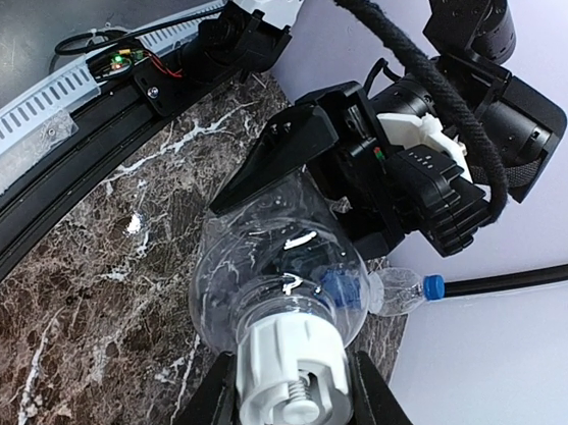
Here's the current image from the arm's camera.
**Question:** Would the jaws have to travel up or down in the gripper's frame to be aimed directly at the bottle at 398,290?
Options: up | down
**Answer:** down

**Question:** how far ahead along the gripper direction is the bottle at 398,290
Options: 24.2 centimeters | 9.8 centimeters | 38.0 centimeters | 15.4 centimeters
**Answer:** 24.2 centimeters

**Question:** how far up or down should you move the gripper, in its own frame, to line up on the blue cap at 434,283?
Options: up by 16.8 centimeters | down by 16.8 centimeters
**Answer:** down by 16.8 centimeters

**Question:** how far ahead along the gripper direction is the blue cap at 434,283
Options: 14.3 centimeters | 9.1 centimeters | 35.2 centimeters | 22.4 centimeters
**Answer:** 22.4 centimeters

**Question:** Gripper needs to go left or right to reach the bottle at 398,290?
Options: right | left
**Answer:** right

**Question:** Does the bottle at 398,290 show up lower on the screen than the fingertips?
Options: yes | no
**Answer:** no

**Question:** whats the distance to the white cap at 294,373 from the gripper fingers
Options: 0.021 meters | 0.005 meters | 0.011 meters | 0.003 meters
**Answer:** 0.021 meters

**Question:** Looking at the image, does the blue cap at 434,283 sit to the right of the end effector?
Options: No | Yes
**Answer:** Yes

